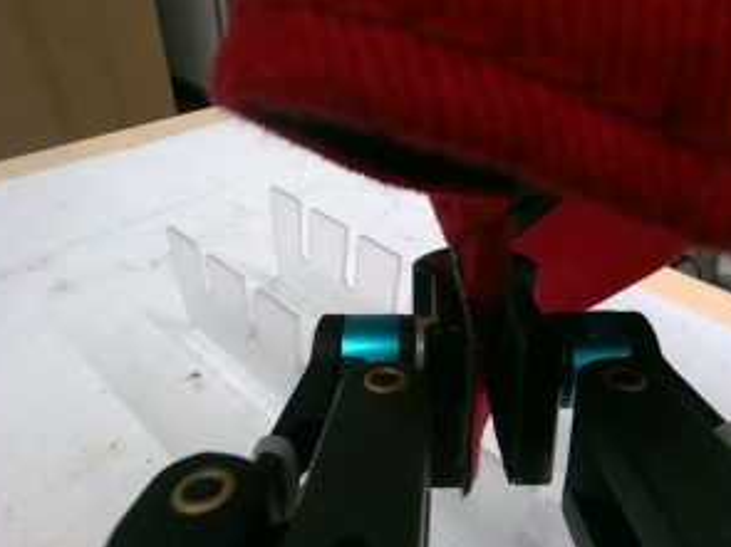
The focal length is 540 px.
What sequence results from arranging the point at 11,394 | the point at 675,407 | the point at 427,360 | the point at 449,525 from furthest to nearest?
the point at 11,394, the point at 449,525, the point at 427,360, the point at 675,407

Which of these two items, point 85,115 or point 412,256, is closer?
point 412,256

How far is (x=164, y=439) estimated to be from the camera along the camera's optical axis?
0.259m

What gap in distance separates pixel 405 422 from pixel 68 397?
27.0 centimetres

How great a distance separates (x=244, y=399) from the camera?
0.913 ft

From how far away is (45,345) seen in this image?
312 millimetres

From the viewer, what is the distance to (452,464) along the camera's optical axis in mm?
87

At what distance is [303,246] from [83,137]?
5.946 ft

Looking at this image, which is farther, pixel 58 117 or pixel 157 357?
pixel 58 117

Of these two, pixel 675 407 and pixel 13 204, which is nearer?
pixel 675 407

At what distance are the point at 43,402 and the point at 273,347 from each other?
12.3 centimetres

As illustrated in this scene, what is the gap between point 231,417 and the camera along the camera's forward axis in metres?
0.269

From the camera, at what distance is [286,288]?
1.152ft

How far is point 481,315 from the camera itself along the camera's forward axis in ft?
0.309

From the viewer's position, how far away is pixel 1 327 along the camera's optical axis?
326 millimetres

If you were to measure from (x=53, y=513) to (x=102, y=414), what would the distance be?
5.1 cm

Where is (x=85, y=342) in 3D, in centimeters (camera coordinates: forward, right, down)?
(31.4, -15.5, 3.9)

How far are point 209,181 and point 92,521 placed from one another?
0.305 metres

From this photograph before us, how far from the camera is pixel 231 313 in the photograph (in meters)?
0.274

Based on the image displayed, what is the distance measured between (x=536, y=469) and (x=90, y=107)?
6.742ft

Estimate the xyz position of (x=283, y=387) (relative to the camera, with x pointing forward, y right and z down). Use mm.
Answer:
(267, -39, 56)

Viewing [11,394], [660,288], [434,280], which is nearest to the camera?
[434,280]

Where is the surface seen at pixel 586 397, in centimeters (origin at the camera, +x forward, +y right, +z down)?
(6.8, 2.9, 1.6)
